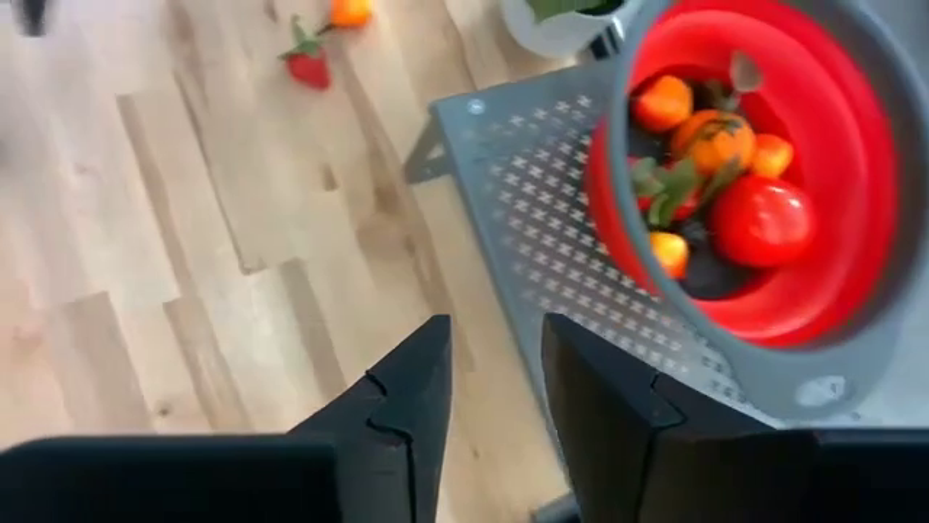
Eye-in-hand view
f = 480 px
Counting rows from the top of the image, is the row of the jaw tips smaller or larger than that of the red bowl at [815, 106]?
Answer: Larger.
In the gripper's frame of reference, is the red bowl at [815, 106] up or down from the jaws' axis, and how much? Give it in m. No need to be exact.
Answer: Up by 0.04 metres.
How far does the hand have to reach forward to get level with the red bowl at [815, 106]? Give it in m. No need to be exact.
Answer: About 0.20 metres.
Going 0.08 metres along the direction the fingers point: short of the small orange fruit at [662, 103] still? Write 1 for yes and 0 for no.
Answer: 1
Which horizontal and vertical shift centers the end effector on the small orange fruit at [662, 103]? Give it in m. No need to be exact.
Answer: Right by 0.10 metres, up by 0.04 metres.
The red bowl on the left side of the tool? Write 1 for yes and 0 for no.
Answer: 0
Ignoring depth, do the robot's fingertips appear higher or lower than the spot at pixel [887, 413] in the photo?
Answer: Higher.
